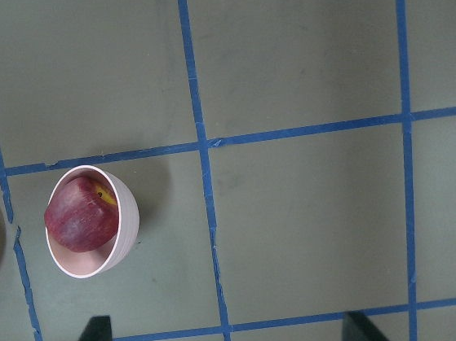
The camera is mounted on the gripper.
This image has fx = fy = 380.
What distance separates the apple from the camera?
Answer:
39.0 cm
Are my fingertips within 20 cm of the bowl at (x=79, y=264)? (Y/N)
Answer:
N
How far do I shift left or right to line up with the apple?
Answer:
13.2 cm left
